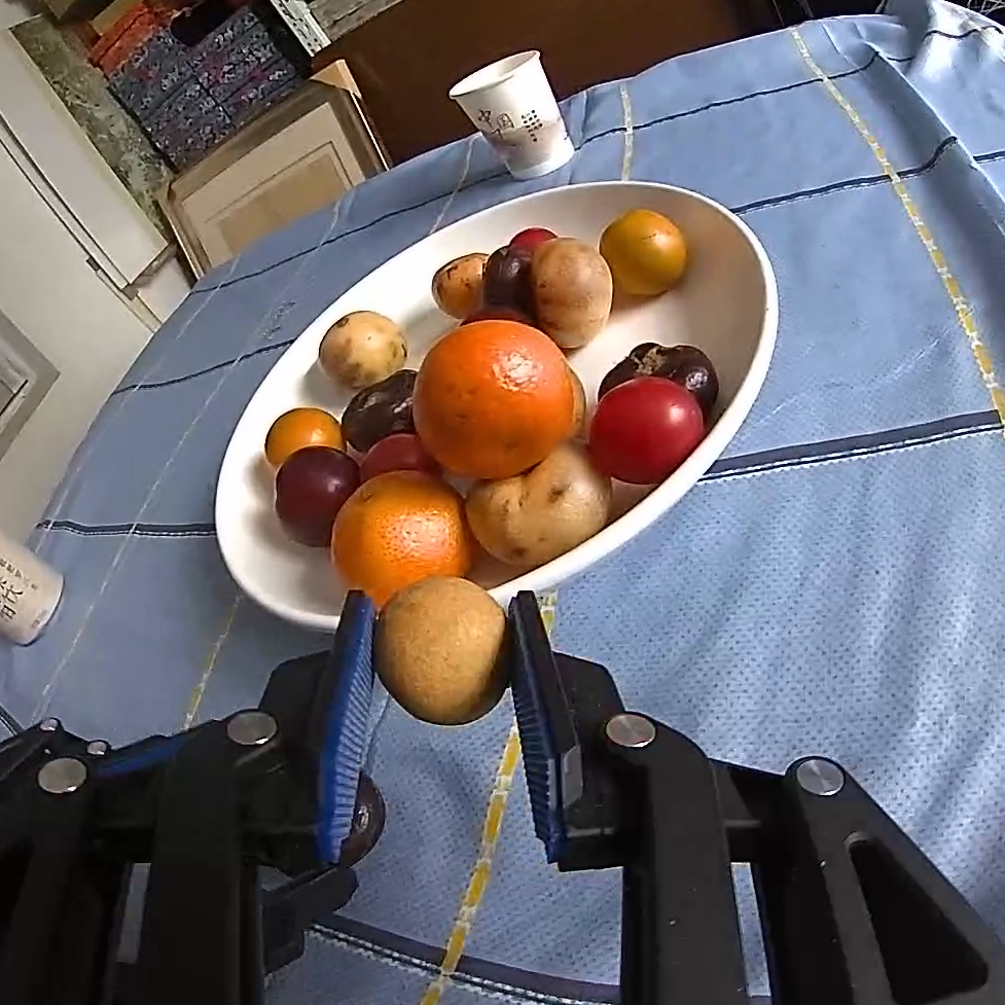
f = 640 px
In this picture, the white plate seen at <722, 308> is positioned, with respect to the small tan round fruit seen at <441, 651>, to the right.
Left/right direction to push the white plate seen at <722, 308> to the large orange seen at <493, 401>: left.
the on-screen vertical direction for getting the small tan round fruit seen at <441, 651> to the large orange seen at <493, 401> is up
